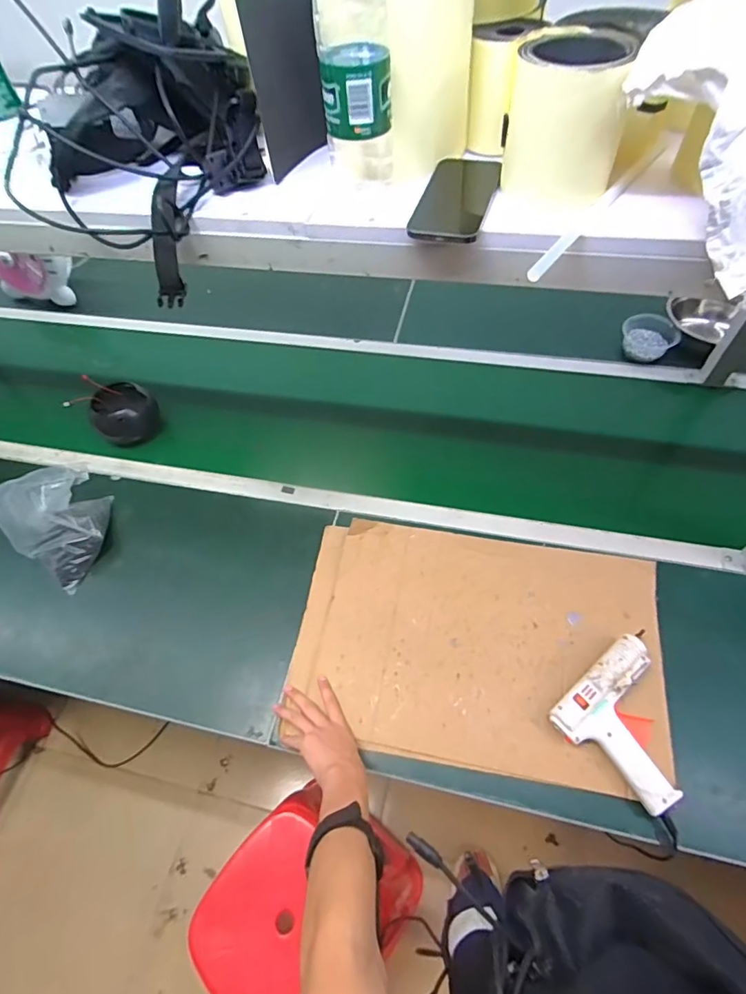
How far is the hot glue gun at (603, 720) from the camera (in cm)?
64.1
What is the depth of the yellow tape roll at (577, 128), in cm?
45.6
